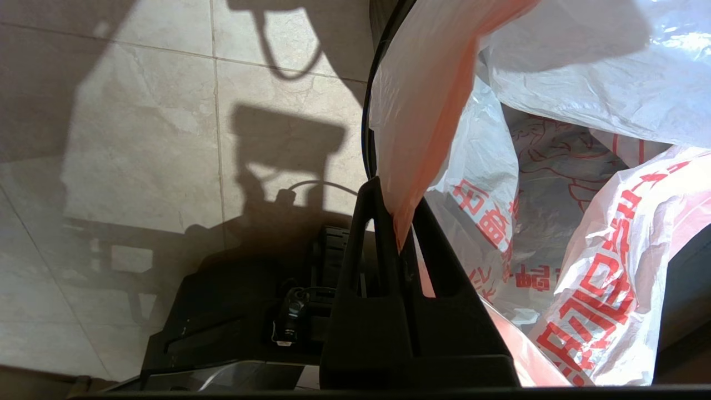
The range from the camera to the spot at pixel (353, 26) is 396 millimetres.
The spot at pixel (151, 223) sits 572 millimetres from the camera.
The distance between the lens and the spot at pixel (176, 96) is 441 millimetres.
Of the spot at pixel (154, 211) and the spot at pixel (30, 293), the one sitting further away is the spot at pixel (30, 293).
